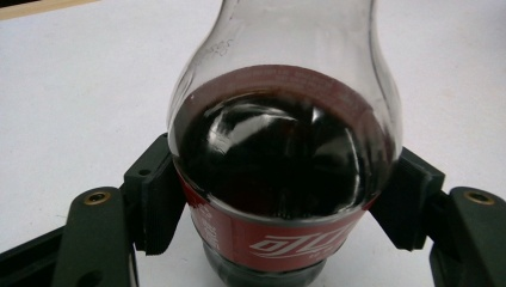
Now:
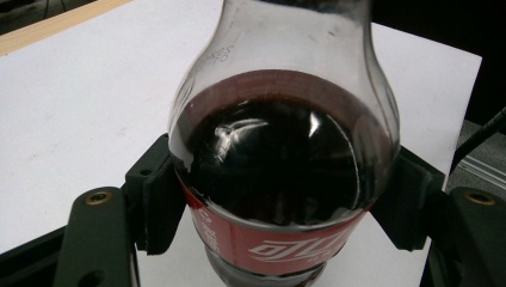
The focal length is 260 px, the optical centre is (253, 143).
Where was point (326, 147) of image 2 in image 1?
moved
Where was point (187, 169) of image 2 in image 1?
on the gripper
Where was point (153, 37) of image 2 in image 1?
out of view
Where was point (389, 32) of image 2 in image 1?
out of view
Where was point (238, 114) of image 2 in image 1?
moved
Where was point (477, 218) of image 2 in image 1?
on the gripper
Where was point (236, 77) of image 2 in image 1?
moved
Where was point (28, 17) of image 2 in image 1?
out of view
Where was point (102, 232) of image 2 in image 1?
on the gripper
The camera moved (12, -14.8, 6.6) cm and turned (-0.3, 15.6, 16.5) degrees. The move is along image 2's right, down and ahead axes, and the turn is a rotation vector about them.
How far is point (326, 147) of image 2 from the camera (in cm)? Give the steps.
In image 1: it moved, so can't triangulate
Estimated depth ≈ 6.6 cm
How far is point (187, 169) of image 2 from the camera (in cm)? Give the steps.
In image 1: it moves with the camera, so can't triangulate
Estimated depth ≈ 7.3 cm
